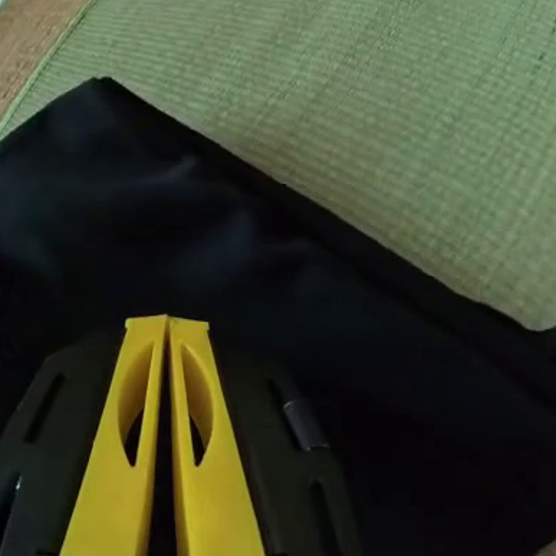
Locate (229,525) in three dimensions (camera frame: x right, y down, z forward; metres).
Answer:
(-0.007, 0.043, 0.062)

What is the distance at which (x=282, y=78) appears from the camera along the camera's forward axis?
10.99 inches

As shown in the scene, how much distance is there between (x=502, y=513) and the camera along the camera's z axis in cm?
15.9

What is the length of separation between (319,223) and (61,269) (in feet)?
0.481

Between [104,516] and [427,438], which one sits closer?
[104,516]

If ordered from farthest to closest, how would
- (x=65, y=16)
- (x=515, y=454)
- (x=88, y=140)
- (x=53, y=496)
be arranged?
(x=65, y=16) > (x=88, y=140) > (x=515, y=454) > (x=53, y=496)

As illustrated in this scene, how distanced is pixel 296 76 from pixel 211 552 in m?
0.290

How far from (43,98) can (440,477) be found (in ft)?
1.555

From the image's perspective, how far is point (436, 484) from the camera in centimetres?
16.9

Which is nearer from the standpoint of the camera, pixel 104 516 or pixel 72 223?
pixel 104 516

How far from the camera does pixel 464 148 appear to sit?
0.751 feet

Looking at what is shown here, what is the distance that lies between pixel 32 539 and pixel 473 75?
0.307 metres

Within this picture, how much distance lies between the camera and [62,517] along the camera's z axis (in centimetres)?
5.3

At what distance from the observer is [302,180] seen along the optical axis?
0.254 metres

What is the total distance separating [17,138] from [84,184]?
7.0 cm

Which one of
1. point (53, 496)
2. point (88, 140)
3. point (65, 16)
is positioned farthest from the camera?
point (65, 16)

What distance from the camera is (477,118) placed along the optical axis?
0.757 ft

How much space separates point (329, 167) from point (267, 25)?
14.5cm

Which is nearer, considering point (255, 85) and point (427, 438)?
point (427, 438)

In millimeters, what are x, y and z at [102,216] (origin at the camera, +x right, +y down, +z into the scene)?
(-95, -37, 210)

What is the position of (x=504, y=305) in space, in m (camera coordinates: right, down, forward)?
(0.121, 0.010, 0.202)

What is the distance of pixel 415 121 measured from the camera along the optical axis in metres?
0.242

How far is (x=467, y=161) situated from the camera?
22.6 centimetres
